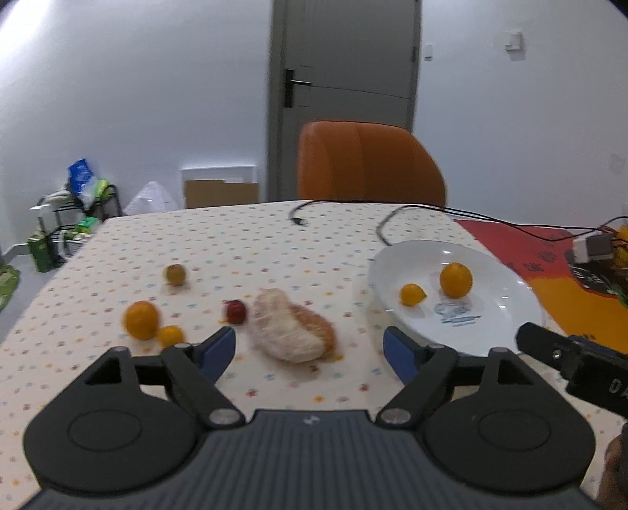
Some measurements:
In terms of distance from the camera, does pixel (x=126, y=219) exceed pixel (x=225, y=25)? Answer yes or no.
No.
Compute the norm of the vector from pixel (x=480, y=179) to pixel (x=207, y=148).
About 146.7 cm.
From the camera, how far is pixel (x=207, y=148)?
About 155.2 cm.
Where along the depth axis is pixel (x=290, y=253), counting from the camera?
About 39.9 cm.
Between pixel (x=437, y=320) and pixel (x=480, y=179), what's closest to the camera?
Pixel (x=437, y=320).
